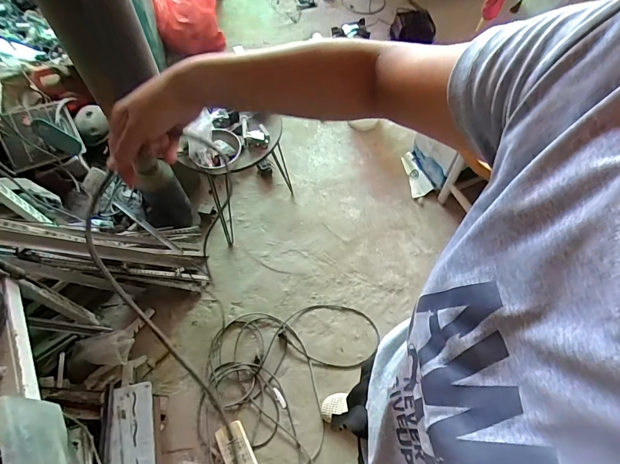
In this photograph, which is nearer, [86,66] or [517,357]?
[517,357]

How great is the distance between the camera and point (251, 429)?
4.034ft

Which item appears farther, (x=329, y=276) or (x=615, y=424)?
(x=329, y=276)

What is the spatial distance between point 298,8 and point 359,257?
1.543 metres

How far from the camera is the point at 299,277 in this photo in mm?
1512

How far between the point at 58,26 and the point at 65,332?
0.911 m

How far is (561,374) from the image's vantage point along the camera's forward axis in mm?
182

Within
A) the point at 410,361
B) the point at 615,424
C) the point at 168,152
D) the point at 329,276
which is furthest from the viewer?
the point at 329,276

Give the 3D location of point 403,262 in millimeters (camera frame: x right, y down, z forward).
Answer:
(377, 125, 1513)

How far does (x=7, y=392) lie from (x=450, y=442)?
988 millimetres

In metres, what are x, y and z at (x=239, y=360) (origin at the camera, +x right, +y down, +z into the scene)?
(-0.247, 0.461, 1.335)

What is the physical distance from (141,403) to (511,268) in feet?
4.154

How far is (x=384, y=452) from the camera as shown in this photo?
345mm

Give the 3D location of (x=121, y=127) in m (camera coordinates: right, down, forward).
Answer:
(-0.201, -0.111, 0.425)

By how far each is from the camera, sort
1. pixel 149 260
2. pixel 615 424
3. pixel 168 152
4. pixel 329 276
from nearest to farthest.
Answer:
pixel 615 424 → pixel 168 152 → pixel 149 260 → pixel 329 276

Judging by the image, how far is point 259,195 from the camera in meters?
1.684

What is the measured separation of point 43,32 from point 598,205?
7.608ft

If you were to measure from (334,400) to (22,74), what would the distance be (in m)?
1.640

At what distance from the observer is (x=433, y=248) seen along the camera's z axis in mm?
1556

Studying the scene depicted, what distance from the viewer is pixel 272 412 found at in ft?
4.120

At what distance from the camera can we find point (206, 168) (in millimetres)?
1131

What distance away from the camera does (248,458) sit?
1.148 metres

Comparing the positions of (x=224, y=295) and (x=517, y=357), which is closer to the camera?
(x=517, y=357)
